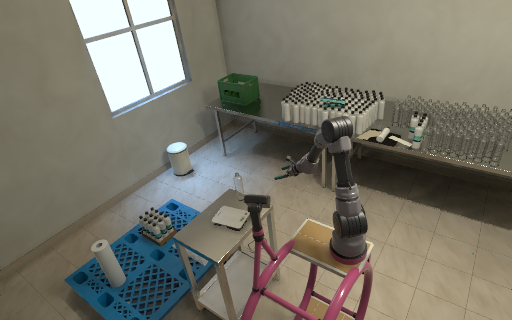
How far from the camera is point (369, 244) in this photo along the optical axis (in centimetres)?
160.9

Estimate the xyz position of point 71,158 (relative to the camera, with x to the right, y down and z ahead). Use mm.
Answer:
(-1845, -15, 3223)

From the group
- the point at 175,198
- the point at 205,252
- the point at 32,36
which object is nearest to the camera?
the point at 205,252

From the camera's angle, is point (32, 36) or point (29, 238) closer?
point (32, 36)

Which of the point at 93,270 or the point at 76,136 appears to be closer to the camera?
the point at 93,270

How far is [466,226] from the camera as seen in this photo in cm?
292.0

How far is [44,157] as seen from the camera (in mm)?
3019

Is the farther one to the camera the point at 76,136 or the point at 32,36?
the point at 76,136

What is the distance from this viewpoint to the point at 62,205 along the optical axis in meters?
3.267

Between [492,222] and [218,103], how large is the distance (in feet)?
10.089

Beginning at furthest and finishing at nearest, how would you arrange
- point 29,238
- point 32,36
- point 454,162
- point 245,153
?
point 245,153, point 29,238, point 32,36, point 454,162

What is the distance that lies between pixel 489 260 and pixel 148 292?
2731 millimetres

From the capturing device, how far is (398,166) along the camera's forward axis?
3784 millimetres

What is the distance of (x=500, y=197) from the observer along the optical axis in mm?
3179

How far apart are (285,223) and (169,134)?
1.955 metres

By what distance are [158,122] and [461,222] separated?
3.413m

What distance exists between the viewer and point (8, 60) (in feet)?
8.593

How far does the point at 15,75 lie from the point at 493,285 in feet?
13.560

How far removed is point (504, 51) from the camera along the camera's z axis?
271.9 centimetres

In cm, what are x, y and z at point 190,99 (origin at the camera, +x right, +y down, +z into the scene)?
(-87.4, -80.7, 429.9)

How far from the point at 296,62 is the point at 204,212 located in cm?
247.0

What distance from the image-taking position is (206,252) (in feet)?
6.378

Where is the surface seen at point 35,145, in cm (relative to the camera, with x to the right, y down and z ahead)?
(-200.6, -13.2, 293.3)
